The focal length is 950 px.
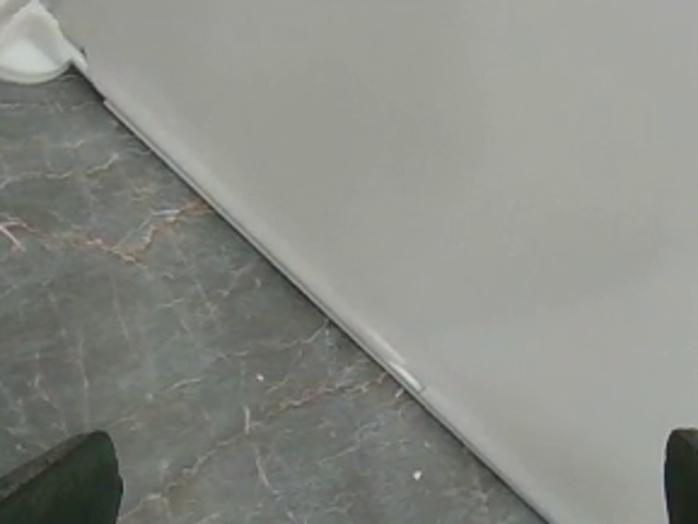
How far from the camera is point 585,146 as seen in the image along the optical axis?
194mm

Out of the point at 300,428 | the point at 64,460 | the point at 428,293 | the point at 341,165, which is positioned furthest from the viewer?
the point at 300,428

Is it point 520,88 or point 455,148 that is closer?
point 520,88

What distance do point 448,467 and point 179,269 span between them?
0.11 metres

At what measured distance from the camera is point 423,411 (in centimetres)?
30.8

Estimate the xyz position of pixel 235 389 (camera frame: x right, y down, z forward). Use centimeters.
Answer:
(-3.3, 3.7, 27.4)

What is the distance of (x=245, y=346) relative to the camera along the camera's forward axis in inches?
11.02

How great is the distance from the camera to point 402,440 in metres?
0.30

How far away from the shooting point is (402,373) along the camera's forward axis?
296 millimetres

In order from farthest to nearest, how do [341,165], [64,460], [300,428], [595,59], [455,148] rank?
[300,428]
[341,165]
[455,148]
[595,59]
[64,460]

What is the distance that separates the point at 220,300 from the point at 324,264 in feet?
0.11

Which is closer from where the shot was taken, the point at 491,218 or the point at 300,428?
the point at 491,218

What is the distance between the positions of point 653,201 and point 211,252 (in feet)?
0.45

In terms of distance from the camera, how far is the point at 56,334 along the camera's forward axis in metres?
0.25

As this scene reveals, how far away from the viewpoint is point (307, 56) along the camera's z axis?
0.22 metres

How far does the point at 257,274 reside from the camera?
289 mm

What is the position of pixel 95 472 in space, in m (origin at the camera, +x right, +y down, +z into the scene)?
(-0.038, 0.032, 0.143)

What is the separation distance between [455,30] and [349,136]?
47 millimetres

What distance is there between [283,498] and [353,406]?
0.04 m

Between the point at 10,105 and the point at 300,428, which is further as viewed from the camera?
the point at 300,428

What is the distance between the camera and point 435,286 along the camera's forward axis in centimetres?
25.5

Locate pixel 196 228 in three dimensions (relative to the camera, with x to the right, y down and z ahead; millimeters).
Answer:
(-44, -10, 282)
